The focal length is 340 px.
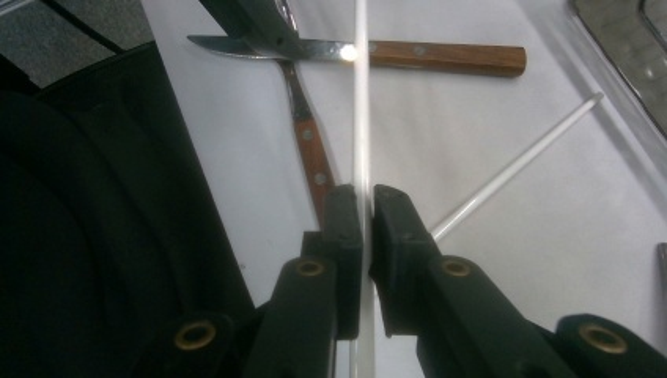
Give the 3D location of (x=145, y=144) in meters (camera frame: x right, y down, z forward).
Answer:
(-0.144, -0.035, 0.261)

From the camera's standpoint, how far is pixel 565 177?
0.190 m

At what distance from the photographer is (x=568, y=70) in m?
0.201

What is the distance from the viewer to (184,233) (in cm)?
24.2

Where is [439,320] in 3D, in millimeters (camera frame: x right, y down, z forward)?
(18, 22, 58)

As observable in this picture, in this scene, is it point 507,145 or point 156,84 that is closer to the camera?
point 507,145

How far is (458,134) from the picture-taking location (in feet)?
0.649

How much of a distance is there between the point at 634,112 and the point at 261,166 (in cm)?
21.6

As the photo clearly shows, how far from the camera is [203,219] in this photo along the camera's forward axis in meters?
0.246

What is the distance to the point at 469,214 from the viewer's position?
189mm

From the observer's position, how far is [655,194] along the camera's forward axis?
0.607 ft

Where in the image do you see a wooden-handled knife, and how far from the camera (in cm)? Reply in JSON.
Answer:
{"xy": [447, 59], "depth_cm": 19.7}

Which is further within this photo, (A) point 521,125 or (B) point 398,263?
(A) point 521,125

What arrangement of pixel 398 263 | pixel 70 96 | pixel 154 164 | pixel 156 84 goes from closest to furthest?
pixel 398 263 < pixel 154 164 < pixel 156 84 < pixel 70 96

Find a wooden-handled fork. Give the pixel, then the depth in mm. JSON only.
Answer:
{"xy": [310, 158], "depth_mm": 190}

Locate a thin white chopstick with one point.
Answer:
(362,95)

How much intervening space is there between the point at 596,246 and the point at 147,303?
0.891 ft

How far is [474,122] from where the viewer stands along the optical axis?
19.9 cm

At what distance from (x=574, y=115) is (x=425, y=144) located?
8.7 cm

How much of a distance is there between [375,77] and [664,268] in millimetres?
185
